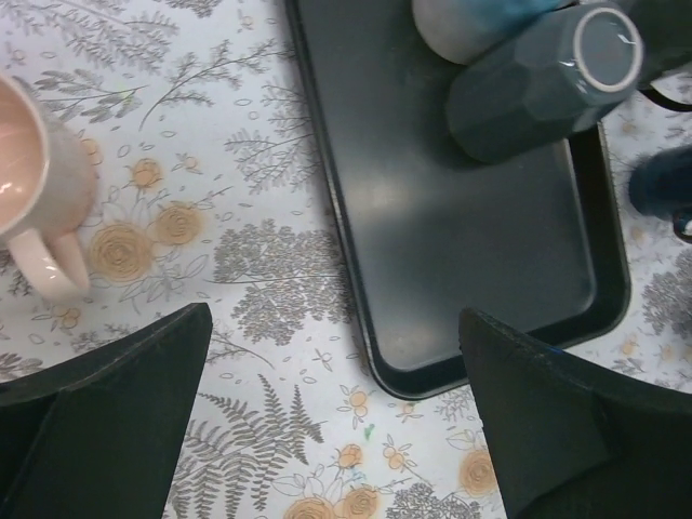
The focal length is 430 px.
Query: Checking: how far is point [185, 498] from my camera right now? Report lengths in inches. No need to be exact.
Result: 11 inches
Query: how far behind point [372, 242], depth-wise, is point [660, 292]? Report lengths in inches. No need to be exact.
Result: 3 inches
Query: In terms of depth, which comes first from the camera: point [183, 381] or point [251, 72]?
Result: point [183, 381]
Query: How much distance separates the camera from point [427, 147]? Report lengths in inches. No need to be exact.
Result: 13 inches
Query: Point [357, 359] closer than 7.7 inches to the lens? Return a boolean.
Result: false
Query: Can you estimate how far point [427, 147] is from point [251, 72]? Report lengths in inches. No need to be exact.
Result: 6 inches
